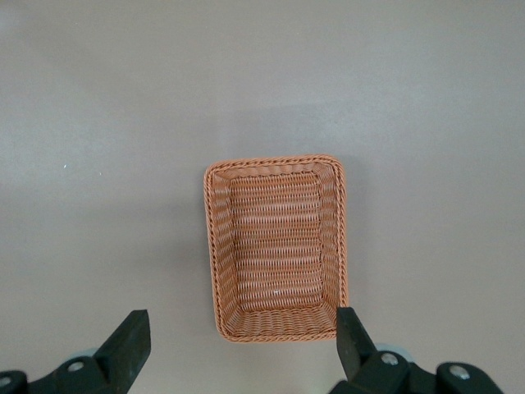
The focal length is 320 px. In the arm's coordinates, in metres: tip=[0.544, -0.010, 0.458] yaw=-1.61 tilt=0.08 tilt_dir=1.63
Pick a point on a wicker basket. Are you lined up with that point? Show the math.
Wicker basket: at (276, 208)
Where the gripper would land: (276, 200)
Gap right in the image: about 0.000 m
Gap up in the image: about -0.015 m
Image right, in the arm's axes = (cos(yaw), sin(yaw)) = (cos(-1.61), sin(-1.61)) = (-0.039, -0.999)
Image up, in the arm's axes = (-sin(yaw), cos(yaw)) = (0.999, -0.039)
Move = gap right * image right + gap up * image up = 0.000 * (-0.039, -0.999) + (-0.015) * (0.999, -0.039) = (-0.015, 0.001) m
Goal = tip + move = (0.544, -0.010) + (-0.015, 0.001) = (0.529, -0.009) m
Length of the move = sqrt((-0.015)^2 + 0.001^2) = 0.015 m
Lined up (within 0.02 m)? 0.015 < 0.02, so yes
